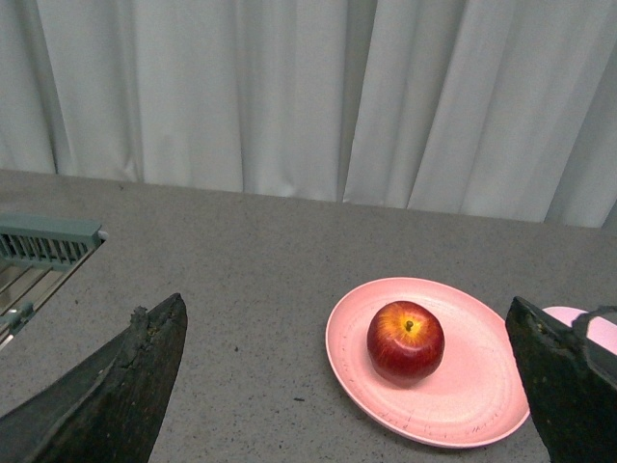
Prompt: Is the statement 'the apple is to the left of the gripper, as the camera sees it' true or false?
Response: false

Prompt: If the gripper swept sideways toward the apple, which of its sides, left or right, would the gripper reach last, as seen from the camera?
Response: right

